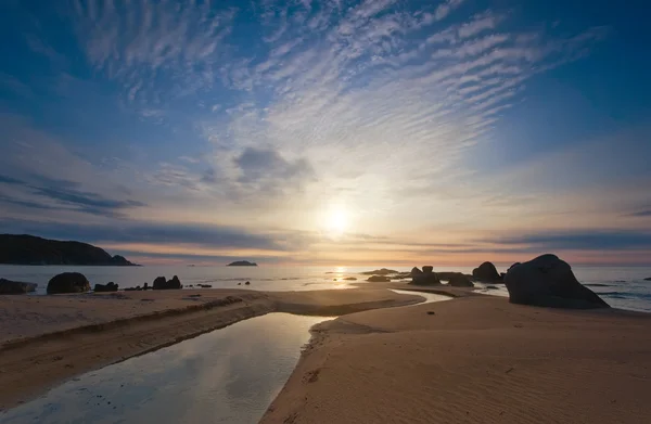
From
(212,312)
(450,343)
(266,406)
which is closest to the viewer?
(266,406)

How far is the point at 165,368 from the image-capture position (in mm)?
13266

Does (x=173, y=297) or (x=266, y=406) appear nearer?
(x=266, y=406)

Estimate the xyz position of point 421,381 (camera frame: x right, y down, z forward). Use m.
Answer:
(2.76, 4.87, 9.48)

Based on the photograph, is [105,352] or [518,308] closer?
[105,352]

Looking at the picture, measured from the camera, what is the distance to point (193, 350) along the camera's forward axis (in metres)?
16.4

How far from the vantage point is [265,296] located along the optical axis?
3728cm

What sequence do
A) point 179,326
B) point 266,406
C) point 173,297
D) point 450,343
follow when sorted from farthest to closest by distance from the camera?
point 173,297, point 179,326, point 450,343, point 266,406

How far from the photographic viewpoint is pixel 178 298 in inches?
1188

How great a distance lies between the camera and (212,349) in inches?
655

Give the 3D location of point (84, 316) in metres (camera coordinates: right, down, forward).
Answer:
(-12.97, 5.60, 17.69)

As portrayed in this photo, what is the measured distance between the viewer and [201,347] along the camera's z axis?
56.1ft

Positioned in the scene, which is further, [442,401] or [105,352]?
[105,352]

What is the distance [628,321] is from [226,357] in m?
24.2

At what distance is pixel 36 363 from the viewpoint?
1216 centimetres

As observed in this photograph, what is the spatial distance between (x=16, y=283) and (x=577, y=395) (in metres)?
52.1

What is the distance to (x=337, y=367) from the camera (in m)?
11.6

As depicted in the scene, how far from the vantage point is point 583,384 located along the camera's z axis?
8.73 meters

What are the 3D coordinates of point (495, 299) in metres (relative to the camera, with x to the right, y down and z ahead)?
(17.73, 9.18, 34.38)

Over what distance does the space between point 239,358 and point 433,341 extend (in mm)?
8753

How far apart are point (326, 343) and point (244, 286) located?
48.7 m

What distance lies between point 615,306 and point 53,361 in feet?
155

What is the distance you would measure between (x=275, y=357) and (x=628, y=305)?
135ft
